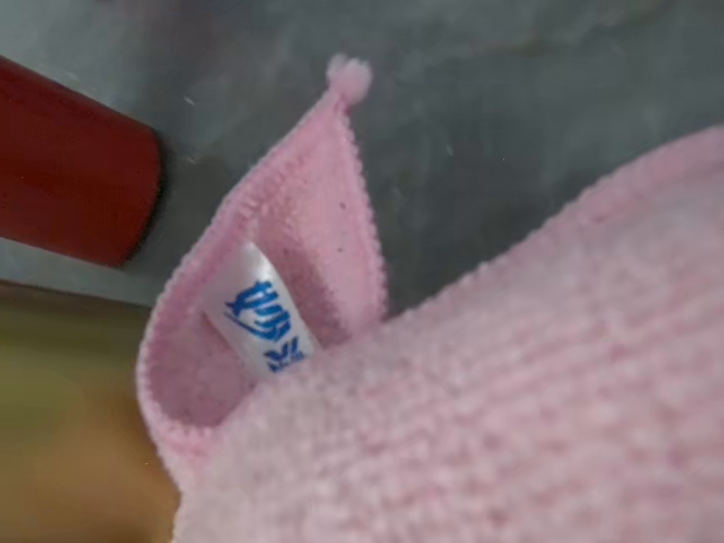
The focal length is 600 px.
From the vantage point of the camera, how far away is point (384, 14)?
19.4cm

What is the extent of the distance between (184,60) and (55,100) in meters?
0.064

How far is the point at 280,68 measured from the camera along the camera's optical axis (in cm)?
22.2

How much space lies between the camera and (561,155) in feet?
0.475

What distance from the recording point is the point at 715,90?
0.127 m

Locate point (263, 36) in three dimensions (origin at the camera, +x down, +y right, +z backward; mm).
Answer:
(-84, -39, -234)

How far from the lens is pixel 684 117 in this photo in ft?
0.424

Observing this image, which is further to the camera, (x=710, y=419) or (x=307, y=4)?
(x=307, y=4)

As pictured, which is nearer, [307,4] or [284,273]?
[284,273]

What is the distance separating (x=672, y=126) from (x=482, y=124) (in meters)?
0.046

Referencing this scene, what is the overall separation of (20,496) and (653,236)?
0.088 meters

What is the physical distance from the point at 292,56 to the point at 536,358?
0.190 meters

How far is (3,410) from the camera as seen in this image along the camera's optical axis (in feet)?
0.284

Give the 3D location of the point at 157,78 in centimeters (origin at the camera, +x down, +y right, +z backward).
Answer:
(-8.5, -9.8, -28.4)

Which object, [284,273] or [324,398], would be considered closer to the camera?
[324,398]

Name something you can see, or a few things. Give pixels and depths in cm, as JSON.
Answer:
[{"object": "pink cloth", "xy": [597, 514], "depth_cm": 4.8}]

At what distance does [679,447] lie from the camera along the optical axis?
0.048 meters

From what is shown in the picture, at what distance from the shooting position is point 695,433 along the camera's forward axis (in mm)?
48
